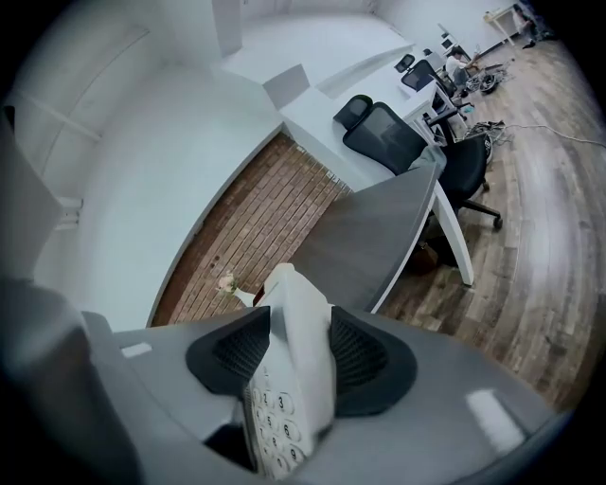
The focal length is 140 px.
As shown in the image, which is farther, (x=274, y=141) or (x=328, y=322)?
(x=274, y=141)

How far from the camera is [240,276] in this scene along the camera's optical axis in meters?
1.063

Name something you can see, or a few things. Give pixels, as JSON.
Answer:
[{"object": "number keys", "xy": [276, 417]}]

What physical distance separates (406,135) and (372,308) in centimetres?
126.5

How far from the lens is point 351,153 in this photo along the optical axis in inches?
37.61

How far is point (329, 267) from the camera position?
1.838ft

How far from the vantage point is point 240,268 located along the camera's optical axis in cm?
105.8

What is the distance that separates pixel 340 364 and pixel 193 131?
1.410 meters

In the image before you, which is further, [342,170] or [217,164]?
[342,170]

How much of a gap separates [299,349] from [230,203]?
113.3 cm

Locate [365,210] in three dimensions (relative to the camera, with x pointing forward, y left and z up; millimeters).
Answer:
(580, -278, 128)

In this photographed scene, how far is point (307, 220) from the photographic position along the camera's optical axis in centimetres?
113.9

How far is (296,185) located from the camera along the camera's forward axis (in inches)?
43.39

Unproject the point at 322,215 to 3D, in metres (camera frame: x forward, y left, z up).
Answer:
(1.151, -0.171, 0.203)

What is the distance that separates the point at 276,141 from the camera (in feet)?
3.406

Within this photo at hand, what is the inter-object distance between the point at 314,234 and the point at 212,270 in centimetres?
84.4

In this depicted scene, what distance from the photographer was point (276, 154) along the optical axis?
1049mm

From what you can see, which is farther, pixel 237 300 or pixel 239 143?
pixel 237 300
